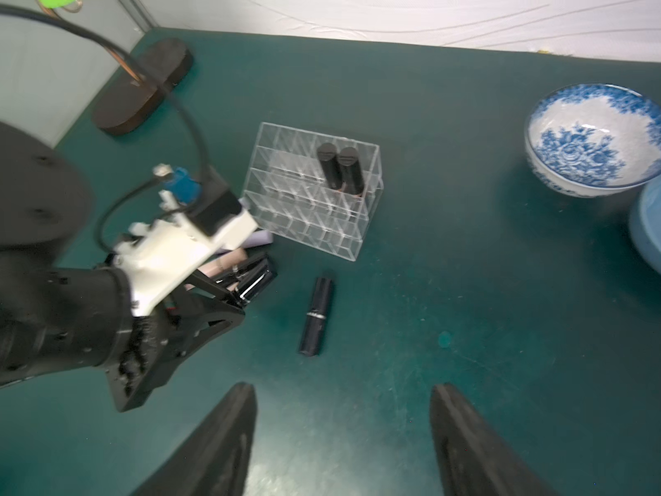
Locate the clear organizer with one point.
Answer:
(314, 192)

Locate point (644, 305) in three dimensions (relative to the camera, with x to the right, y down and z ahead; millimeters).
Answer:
(284, 49, 245)

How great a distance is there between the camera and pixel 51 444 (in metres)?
0.323

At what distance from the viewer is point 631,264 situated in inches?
10.18

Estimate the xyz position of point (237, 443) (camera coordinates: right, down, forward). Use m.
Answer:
(-0.027, 0.053, 0.083)

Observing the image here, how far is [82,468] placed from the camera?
0.305 metres

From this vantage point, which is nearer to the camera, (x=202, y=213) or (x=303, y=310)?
(x=202, y=213)

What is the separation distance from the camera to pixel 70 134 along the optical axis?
0.549 meters

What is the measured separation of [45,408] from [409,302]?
0.441m

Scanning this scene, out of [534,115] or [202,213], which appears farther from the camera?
[534,115]

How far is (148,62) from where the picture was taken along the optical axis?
540mm

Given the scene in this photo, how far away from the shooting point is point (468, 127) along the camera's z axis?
353mm

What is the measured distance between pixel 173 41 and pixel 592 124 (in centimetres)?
69.7

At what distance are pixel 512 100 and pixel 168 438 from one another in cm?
54.7

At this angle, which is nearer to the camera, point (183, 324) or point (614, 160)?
point (183, 324)

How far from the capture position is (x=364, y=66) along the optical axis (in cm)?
43.7

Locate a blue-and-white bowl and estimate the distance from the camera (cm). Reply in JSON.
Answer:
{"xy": [599, 138], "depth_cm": 28.6}

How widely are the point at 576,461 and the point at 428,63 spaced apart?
46.0cm

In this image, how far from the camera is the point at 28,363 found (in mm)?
136
